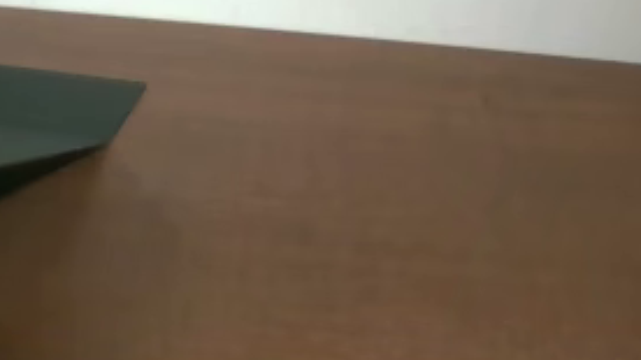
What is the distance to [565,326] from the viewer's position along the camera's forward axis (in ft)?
1.20

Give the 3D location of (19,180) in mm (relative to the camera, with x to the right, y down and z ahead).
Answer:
(-170, 0, 416)

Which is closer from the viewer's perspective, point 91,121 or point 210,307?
point 210,307

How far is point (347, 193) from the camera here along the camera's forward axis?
1.433ft

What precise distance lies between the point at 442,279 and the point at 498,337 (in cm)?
4.3

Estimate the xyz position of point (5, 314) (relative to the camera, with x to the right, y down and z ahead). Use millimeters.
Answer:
(-141, 60, 333)

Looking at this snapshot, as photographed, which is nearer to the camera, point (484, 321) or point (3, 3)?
point (484, 321)

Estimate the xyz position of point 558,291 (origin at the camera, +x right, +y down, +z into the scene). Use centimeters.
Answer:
(11.7, 5.5, 38.5)

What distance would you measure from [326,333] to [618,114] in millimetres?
316

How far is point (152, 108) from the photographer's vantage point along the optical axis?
0.50m

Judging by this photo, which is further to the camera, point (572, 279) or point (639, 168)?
point (639, 168)

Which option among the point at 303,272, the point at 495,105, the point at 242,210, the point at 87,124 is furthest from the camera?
the point at 495,105

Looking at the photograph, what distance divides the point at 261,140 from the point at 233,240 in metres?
0.10

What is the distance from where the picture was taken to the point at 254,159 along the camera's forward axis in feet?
1.50

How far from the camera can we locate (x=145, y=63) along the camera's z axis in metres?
0.55

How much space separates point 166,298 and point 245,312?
0.04m

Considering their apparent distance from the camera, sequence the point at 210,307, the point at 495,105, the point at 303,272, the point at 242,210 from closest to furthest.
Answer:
1. the point at 210,307
2. the point at 303,272
3. the point at 242,210
4. the point at 495,105

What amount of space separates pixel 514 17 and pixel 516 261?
0.28 m

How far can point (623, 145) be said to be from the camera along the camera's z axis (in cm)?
51.4

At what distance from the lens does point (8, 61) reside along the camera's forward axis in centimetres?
53.4

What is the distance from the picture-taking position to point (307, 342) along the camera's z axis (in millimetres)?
339

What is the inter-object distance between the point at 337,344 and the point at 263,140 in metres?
0.17

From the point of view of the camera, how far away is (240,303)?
0.35 m
